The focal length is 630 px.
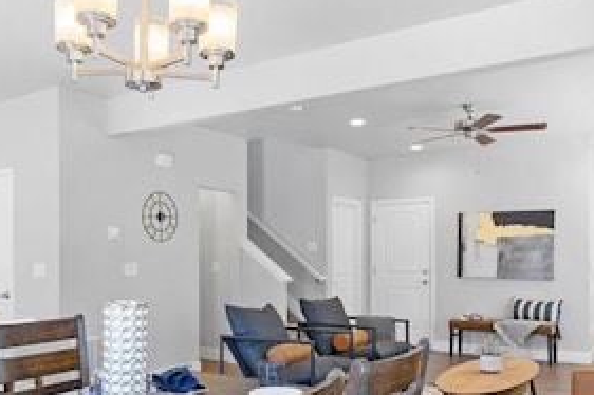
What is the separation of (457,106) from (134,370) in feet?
17.3

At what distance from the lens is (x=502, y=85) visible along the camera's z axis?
18.2 feet

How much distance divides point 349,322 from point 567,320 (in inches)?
125

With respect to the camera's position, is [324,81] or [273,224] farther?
[273,224]

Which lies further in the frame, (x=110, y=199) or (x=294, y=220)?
(x=294, y=220)

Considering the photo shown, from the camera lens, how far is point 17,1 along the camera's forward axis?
11.8 feet

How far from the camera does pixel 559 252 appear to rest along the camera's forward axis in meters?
7.89

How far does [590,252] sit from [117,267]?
18.1 ft

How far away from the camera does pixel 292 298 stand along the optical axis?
26.5 feet

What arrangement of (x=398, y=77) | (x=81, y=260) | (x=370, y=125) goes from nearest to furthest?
(x=398, y=77), (x=81, y=260), (x=370, y=125)

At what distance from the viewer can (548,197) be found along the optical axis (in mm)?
8024

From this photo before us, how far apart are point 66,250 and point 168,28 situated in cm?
327

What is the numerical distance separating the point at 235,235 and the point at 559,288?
397 centimetres

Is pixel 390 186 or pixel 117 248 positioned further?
pixel 390 186

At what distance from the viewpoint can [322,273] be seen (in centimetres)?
807

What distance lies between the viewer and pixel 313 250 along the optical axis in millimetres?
8203

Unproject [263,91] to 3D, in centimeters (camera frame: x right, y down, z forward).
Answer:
(-27, -76, 477)

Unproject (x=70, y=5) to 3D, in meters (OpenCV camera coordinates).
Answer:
(-0.78, -0.65, 2.18)

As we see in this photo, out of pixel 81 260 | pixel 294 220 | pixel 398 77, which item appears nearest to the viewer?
pixel 398 77

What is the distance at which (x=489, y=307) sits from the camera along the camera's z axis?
8226 mm

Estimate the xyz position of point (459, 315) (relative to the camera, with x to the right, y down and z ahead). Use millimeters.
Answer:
(2102, 1581, 8330)

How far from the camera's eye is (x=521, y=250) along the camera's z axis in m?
8.12

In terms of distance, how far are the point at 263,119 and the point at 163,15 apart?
2.76m
